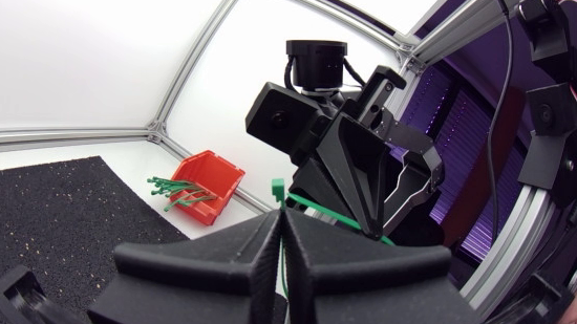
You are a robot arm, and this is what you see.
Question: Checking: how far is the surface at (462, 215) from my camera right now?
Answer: about 184.9 centimeters

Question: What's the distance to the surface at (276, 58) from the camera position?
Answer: about 78.1 centimeters

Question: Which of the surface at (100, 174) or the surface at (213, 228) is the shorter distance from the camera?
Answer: the surface at (100, 174)

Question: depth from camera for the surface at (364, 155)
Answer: about 16.4 centimeters

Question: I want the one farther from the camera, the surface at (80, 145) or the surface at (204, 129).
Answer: the surface at (204, 129)

